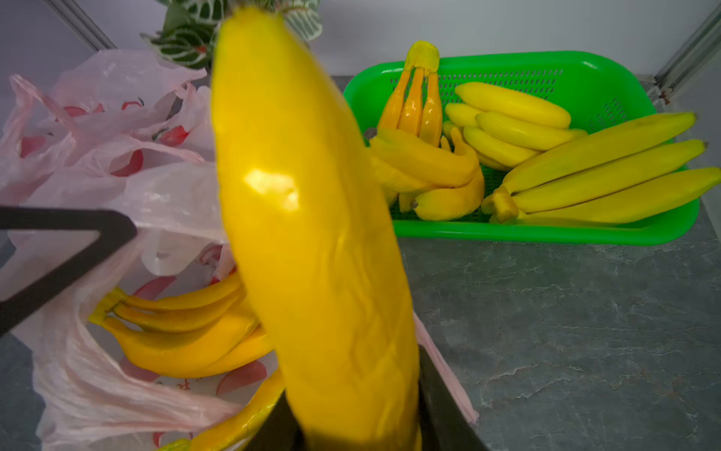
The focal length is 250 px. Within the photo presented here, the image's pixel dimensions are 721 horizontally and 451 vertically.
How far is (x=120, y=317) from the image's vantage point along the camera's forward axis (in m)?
0.27

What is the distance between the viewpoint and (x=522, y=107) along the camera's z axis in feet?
1.08

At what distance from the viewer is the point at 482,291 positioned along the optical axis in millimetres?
323

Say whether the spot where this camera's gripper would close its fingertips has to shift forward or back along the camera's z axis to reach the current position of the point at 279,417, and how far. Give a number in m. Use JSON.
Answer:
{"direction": "back", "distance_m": 0.033}

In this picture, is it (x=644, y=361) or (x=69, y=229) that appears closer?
(x=69, y=229)

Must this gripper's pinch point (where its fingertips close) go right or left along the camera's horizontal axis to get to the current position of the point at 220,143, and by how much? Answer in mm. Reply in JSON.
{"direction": "left", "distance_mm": 30}

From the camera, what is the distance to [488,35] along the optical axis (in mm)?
452

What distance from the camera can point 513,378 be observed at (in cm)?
27.9

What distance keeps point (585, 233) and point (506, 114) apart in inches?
6.87

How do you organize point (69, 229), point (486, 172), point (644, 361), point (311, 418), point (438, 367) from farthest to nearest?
point (486, 172) > point (644, 361) > point (438, 367) > point (69, 229) > point (311, 418)

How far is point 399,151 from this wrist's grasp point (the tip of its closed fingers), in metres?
0.20

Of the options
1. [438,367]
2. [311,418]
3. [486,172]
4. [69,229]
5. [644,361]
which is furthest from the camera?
[486,172]

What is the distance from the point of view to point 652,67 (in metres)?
0.44

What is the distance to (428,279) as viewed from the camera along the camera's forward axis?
33.8 cm

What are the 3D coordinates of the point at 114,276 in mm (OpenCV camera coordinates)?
(-140, 30, 143)

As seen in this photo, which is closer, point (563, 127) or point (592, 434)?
point (592, 434)

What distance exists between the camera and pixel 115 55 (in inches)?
19.90

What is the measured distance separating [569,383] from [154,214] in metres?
0.40

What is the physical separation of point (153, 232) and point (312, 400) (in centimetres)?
14.4

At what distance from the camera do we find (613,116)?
331mm

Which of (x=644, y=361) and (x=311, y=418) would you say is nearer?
(x=311, y=418)

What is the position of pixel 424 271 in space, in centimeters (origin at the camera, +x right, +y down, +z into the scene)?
(8.5, 6.6, 34.3)

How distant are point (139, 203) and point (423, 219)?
9.06 inches

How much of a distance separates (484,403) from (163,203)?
339mm

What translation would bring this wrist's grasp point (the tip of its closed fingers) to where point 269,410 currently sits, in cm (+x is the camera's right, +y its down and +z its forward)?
(-4.3, 3.1, 2.0)

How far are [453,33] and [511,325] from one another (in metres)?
0.46

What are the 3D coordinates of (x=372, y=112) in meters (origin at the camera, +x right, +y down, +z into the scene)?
(0.016, -0.163, 0.413)
